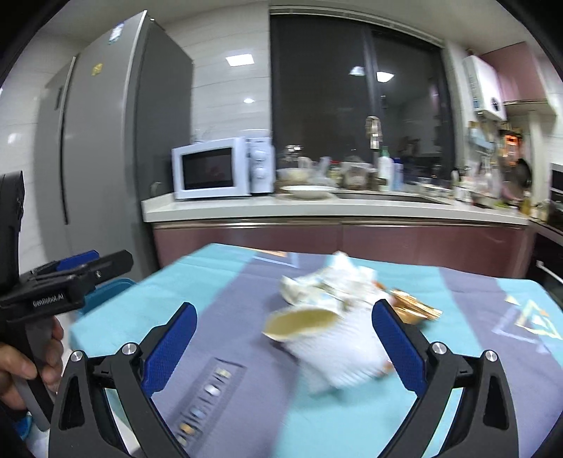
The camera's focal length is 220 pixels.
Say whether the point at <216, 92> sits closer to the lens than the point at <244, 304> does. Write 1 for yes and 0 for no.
0
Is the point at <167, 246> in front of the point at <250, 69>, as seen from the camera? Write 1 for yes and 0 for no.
1
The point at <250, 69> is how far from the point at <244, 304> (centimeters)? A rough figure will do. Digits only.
139
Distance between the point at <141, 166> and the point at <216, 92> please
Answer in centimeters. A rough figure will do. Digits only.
75
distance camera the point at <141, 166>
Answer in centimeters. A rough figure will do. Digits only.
71
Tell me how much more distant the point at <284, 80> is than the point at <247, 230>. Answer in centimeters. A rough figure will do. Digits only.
39
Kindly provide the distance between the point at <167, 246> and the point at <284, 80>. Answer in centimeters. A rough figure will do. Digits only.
125
